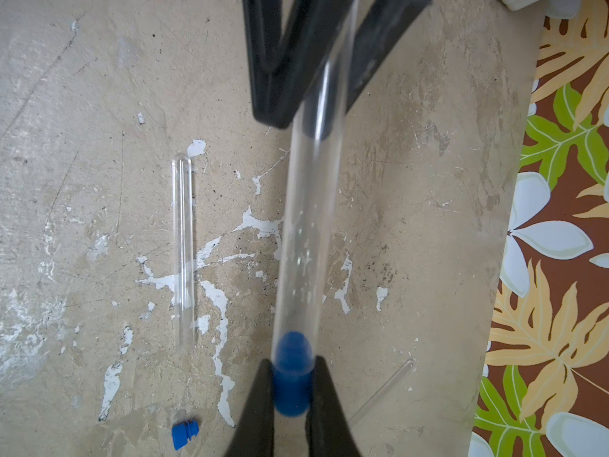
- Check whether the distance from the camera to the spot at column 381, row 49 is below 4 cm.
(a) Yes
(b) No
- (b) No
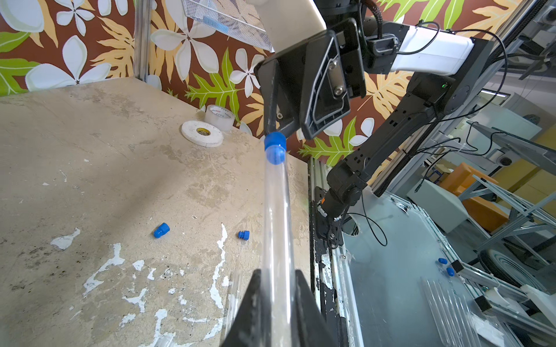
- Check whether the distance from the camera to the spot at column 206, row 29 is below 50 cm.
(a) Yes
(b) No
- (b) No
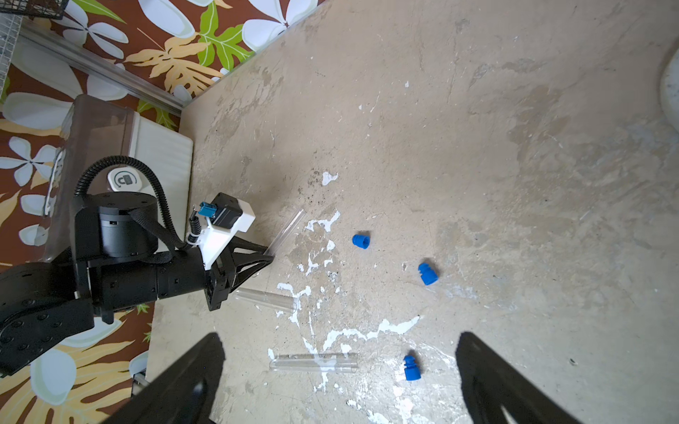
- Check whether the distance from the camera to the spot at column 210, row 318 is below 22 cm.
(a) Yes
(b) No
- (b) No
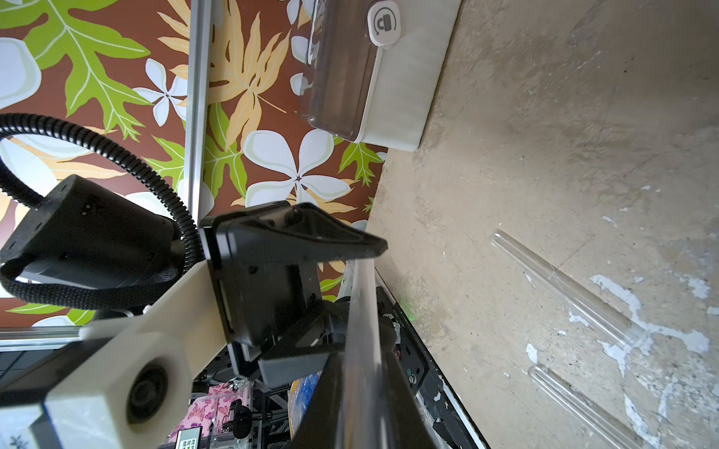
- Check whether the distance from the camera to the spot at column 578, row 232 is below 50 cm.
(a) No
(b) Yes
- (b) Yes
